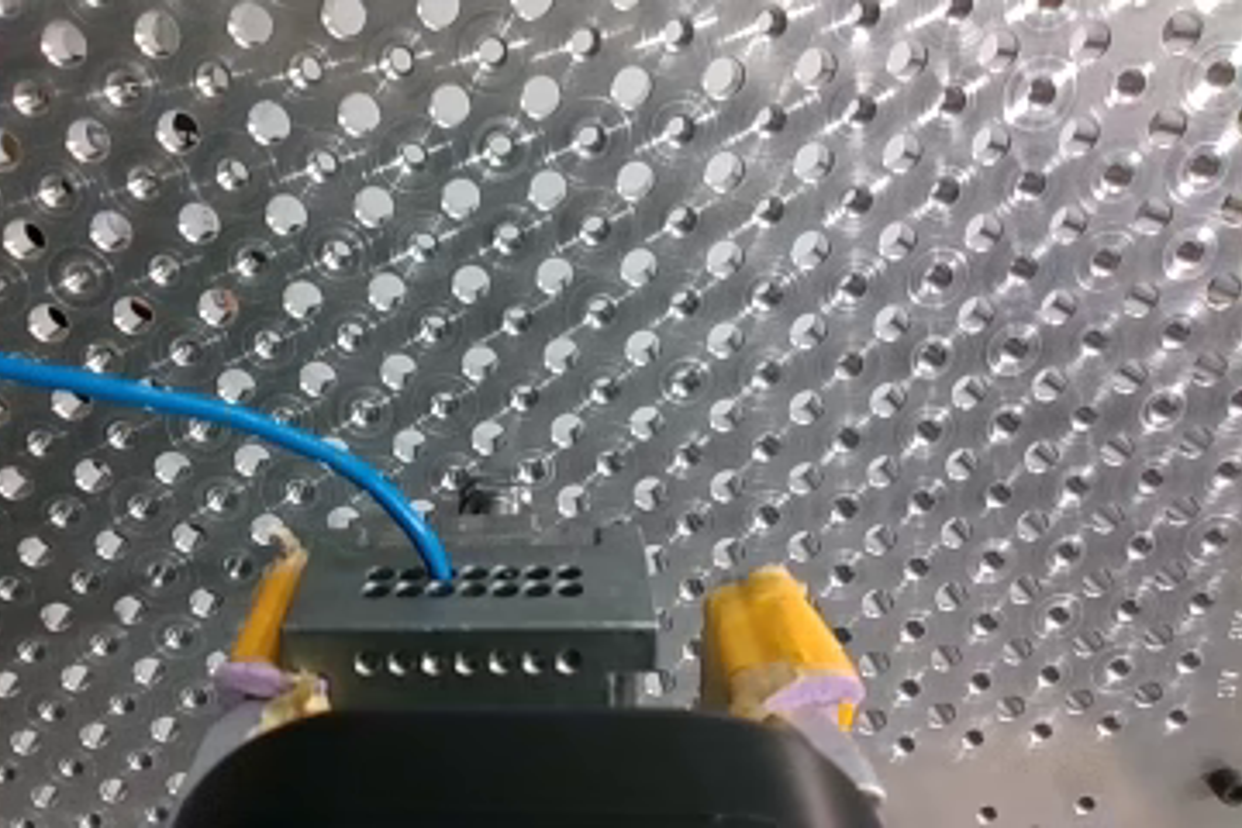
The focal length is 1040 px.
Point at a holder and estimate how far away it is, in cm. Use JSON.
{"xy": [474, 639], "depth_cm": 12.6}
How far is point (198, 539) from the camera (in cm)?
27.1
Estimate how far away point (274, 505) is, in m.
0.268
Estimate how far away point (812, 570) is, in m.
0.279
